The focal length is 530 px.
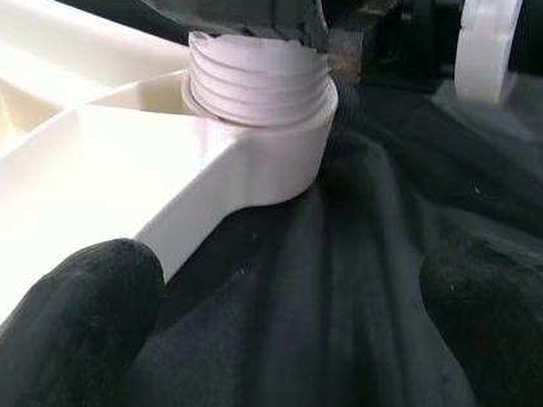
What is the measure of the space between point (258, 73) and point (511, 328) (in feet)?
0.299

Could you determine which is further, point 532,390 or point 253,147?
point 253,147

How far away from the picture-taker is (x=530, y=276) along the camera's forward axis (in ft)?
0.241

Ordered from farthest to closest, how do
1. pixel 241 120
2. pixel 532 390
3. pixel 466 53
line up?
1. pixel 241 120
2. pixel 466 53
3. pixel 532 390

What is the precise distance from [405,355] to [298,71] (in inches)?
3.10

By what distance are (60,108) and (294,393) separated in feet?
0.364

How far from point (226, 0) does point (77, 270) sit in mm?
66

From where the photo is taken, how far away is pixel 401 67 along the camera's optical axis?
4.52 inches

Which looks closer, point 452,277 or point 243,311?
point 452,277

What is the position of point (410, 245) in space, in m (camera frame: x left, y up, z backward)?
(-0.043, -0.013, -0.162)

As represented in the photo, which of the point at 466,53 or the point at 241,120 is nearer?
the point at 466,53

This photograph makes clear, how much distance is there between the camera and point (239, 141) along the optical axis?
146 mm

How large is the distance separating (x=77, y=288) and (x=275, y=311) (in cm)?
7.5

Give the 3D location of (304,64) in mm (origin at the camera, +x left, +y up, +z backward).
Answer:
(-9, 36, -140)

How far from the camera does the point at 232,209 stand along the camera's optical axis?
0.160 metres

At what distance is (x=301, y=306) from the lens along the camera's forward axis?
142 mm

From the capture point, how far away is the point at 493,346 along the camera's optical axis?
2.91 inches

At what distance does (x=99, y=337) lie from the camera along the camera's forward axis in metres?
0.070

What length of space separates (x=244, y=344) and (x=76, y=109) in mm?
83

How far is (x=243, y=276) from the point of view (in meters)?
0.147

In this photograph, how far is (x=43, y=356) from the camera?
6.0cm

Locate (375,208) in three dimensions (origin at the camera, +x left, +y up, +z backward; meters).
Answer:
(-0.034, -0.002, -0.172)

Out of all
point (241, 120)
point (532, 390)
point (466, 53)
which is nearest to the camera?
point (532, 390)
